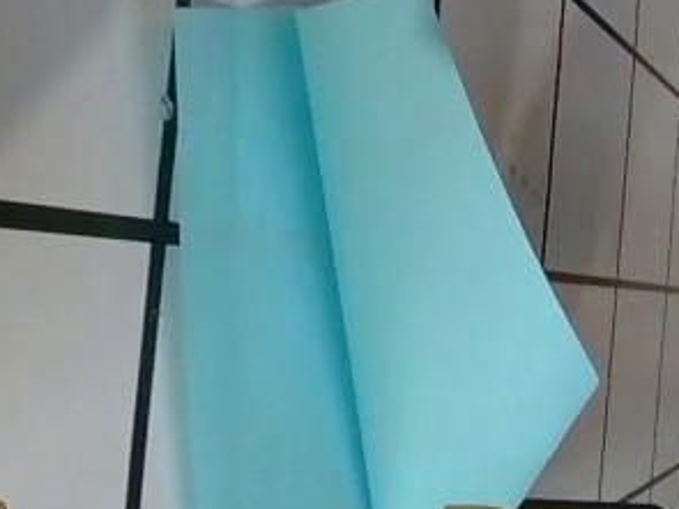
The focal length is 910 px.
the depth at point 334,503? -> 20.7cm
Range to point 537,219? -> 31.8cm
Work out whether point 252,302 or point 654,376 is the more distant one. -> point 654,376
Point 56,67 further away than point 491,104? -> no
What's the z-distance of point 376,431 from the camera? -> 20.2cm
